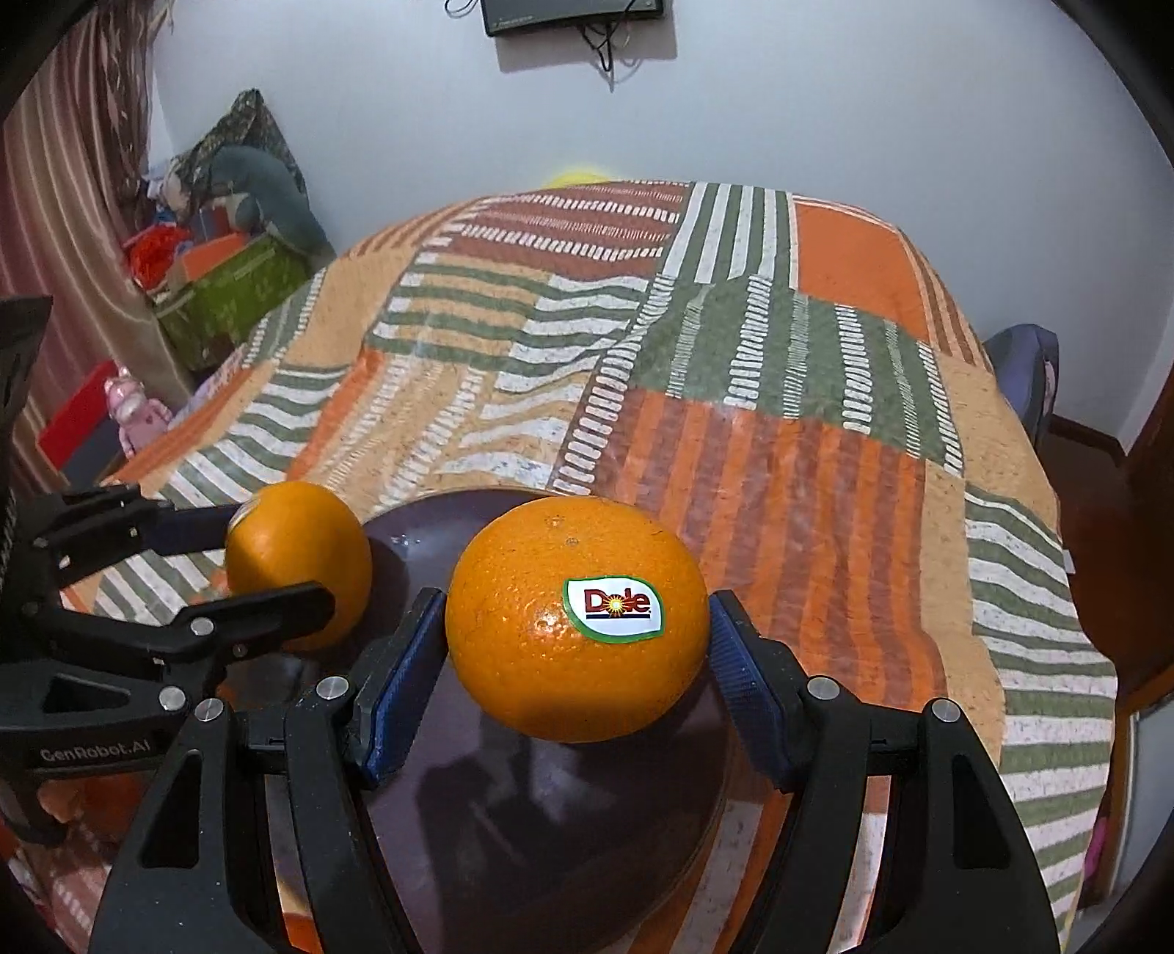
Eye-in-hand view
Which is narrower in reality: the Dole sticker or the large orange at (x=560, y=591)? the Dole sticker
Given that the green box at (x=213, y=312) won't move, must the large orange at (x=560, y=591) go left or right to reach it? left
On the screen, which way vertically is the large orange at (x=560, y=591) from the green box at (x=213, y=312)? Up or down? down
